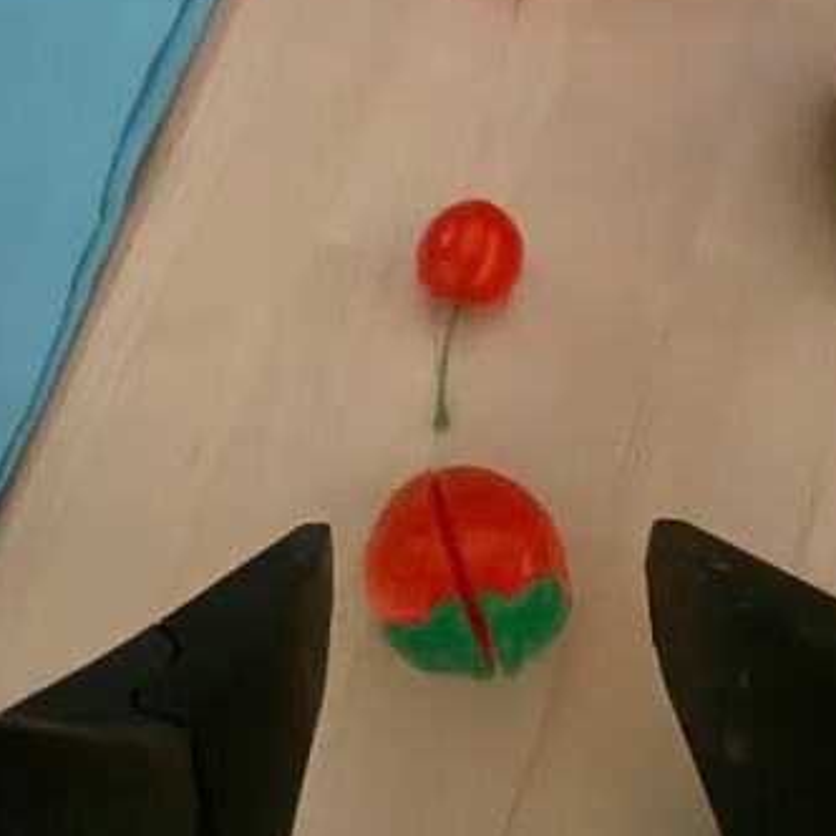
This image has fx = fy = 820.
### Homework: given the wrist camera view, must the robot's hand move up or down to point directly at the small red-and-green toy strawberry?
Down.

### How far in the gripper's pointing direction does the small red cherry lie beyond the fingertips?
Around 9.7 cm.

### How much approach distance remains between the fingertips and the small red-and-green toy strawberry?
Around 4.3 cm.

